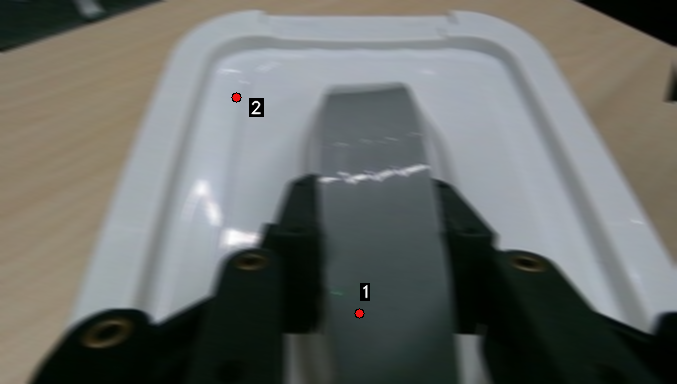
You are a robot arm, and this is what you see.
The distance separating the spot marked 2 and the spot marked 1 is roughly 13.2 cm.
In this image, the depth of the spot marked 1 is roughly 7.8 cm.
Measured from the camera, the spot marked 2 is 17.4 cm away.
